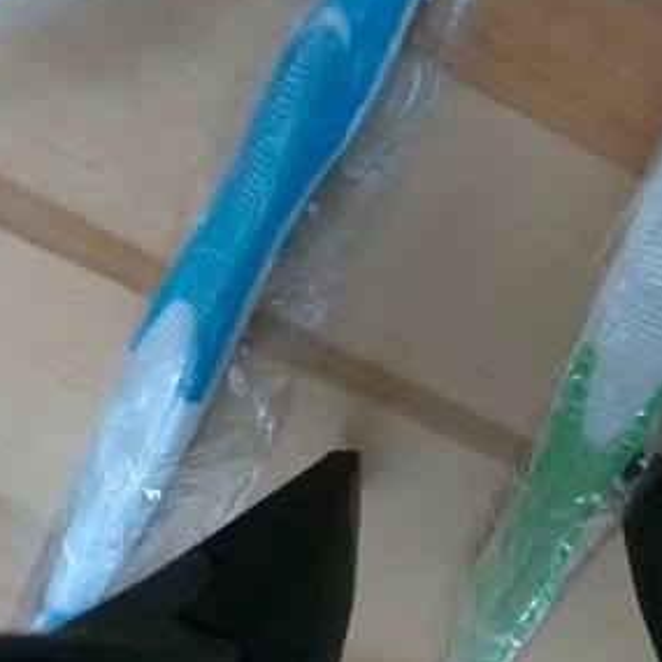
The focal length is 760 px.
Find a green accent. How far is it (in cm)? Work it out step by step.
Position in the image: (563, 514)
Edge pixels: (511, 500), (601, 542)
Apparent size = sqrt((601 - 511)^2 + (542 - 500)^2) = 99 px
True size ≈ 1.4 cm
Distance = focal length * true size / apparent size = 760 * 1.4 / 99 = 10.7 cm
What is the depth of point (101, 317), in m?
0.098
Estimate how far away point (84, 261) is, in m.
0.095
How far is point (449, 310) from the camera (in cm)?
9.4
